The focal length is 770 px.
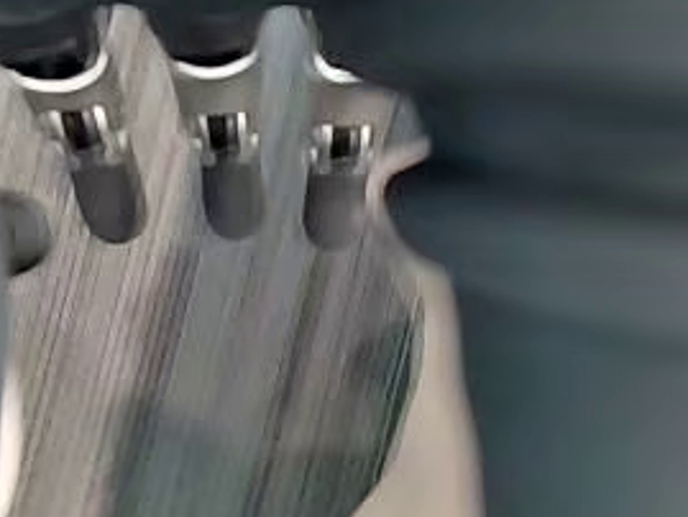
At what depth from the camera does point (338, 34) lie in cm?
7.5

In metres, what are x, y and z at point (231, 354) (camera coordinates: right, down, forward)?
(-0.088, 0.074, 0.588)

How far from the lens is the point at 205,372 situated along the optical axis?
0.582m

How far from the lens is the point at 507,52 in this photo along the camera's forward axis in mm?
61

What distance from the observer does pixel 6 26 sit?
0.309ft

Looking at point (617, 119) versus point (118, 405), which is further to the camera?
point (118, 405)

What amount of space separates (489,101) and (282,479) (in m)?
0.567

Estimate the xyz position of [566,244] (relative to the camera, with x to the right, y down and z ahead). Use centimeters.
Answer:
(1.8, -0.1, 6.6)

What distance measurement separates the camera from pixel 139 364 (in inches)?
22.39

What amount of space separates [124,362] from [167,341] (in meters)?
0.036

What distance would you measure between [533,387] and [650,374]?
0.034 ft

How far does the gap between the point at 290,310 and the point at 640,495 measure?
1.757 feet

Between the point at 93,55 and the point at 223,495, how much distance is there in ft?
1.692

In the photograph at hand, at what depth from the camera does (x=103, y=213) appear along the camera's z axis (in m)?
0.158

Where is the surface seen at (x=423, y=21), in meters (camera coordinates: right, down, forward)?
(0.006, -0.019, 0.065)

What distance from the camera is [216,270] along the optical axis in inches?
23.13

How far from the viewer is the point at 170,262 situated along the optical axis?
0.574 meters

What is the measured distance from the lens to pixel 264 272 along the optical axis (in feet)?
1.956

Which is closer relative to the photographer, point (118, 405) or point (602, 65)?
point (602, 65)

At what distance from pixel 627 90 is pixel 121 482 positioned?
56.9 cm
